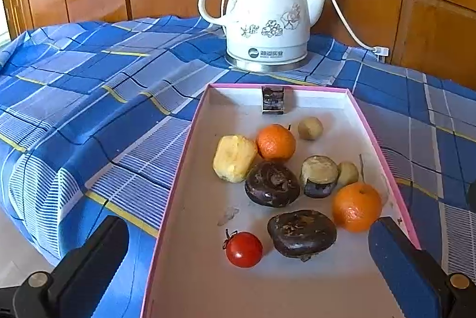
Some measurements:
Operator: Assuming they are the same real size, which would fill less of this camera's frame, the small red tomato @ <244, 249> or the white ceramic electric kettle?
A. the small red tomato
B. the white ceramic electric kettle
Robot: B
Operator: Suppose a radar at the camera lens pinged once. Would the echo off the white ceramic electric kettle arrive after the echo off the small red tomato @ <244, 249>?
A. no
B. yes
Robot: B
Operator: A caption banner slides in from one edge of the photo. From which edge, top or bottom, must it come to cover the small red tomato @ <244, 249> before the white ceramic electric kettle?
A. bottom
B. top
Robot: A
